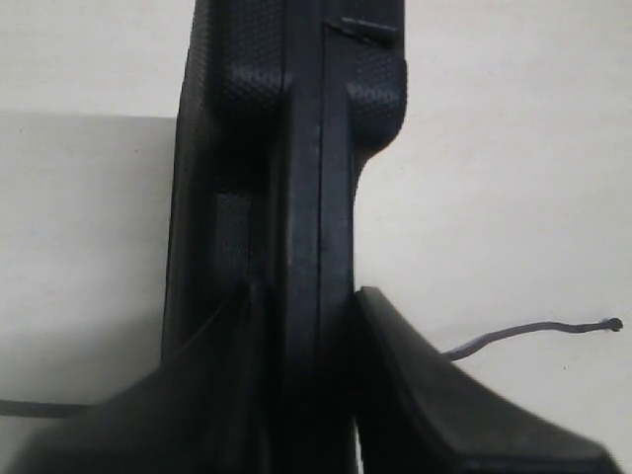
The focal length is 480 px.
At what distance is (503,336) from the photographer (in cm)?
43.7

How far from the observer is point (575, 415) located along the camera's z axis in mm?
457

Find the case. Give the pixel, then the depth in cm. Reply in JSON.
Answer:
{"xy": [296, 148], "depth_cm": 11.6}

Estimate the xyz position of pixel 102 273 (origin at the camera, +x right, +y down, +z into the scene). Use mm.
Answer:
(-130, 36, 300)

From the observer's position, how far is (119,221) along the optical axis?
0.311 meters

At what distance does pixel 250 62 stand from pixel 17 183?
0.771ft

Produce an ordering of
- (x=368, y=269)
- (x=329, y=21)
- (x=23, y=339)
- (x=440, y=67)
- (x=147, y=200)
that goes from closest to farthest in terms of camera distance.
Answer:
1. (x=329, y=21)
2. (x=23, y=339)
3. (x=147, y=200)
4. (x=368, y=269)
5. (x=440, y=67)

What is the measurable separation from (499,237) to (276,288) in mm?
393

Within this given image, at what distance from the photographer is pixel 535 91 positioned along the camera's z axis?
20.71 inches

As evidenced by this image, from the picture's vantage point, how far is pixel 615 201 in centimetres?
54.9

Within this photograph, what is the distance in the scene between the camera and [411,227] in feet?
1.361

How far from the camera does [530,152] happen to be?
503 mm

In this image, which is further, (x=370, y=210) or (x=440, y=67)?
(x=440, y=67)

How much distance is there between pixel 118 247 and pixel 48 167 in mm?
63

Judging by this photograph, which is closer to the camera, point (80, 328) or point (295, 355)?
point (295, 355)

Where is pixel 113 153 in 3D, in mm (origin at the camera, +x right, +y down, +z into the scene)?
(-131, -40, 317)

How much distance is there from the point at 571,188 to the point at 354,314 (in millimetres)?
489

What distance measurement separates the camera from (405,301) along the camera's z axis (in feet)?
1.304
